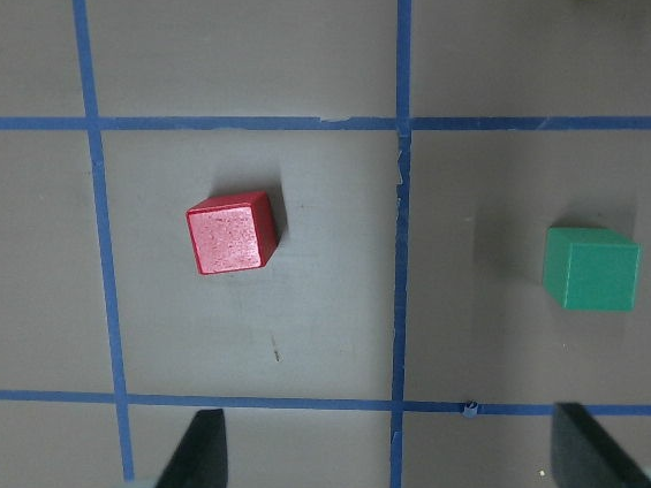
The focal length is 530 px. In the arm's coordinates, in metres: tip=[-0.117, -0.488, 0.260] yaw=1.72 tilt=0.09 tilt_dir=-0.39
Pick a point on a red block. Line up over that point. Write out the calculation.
Red block: at (233, 234)
Where the gripper would land: (375, 235)
Error right in the image ≈ -0.100 m
Error up in the image ≈ 0.014 m
Image right, in the arm's axes = (cos(yaw), sin(yaw)) = (cos(1.72), sin(1.72)) = (-0.149, 0.989)
Image up, in the arm's axes = (-sin(yaw), cos(yaw)) = (-0.989, -0.149)
Move = error right · image right + error up · image up = -0.100 · (-0.149, 0.989) + 0.014 · (-0.989, -0.149) = (0.001, -0.101) m
Goal = tip + move = (-0.117, -0.488) + (0.001, -0.101) = (-0.116, -0.589) m
Length of the move = √(0.001² + (-0.101)²) = 0.101 m
Lined up before moving (within 0.02 m)? 0.101 ≥ 0.02, so no
